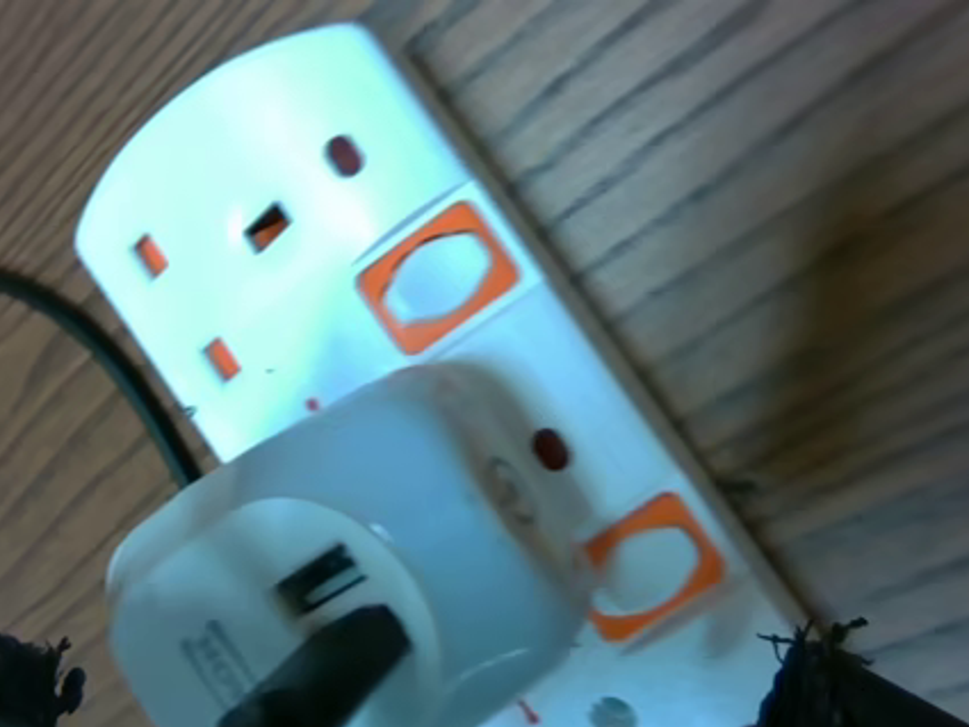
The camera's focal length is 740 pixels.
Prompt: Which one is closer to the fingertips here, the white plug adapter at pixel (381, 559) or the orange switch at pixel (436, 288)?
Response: The white plug adapter.

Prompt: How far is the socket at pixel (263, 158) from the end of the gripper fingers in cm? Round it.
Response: Approximately 8 cm.

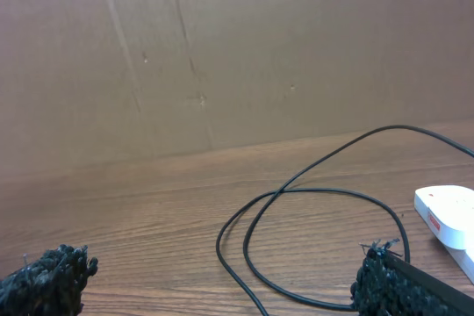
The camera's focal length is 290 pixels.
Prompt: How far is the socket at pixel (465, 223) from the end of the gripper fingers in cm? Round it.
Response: Approximately 27 cm.

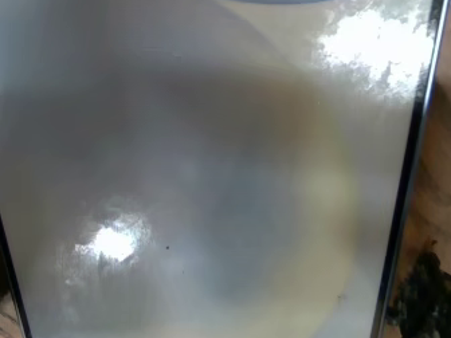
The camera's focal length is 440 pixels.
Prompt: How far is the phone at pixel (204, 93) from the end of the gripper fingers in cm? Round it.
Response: Approximately 5 cm.

